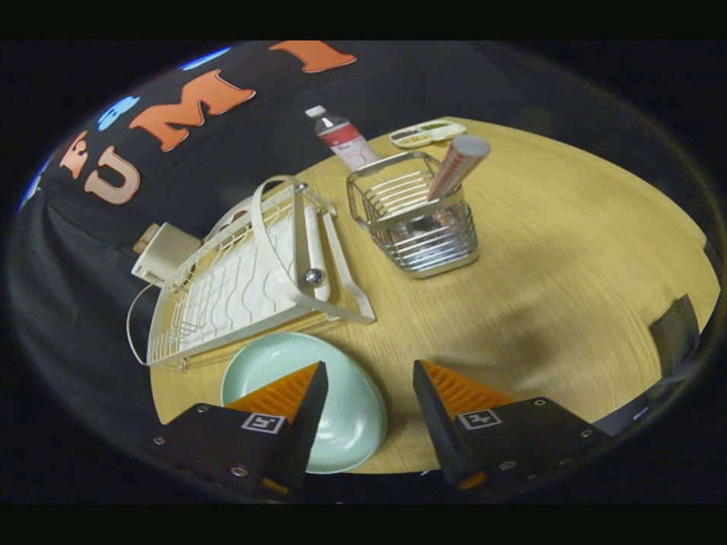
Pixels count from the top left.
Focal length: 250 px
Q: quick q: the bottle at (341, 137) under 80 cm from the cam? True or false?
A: True
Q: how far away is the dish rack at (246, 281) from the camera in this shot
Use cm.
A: Estimated at 35.7 cm.
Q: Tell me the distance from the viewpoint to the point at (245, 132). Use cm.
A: Around 50.4 cm.
